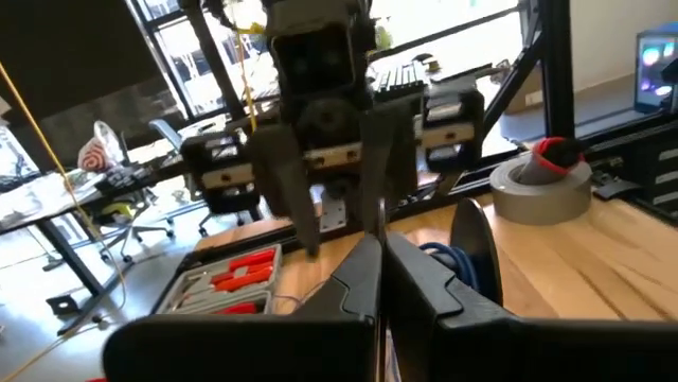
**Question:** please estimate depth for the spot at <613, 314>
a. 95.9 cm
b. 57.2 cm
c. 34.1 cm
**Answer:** c. 34.1 cm

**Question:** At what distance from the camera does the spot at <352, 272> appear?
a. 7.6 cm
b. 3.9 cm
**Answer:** a. 7.6 cm

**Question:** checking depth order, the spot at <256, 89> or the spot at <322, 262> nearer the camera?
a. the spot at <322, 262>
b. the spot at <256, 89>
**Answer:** a. the spot at <322, 262>

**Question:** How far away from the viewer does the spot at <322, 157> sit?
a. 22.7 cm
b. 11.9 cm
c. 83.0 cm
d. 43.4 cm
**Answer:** a. 22.7 cm

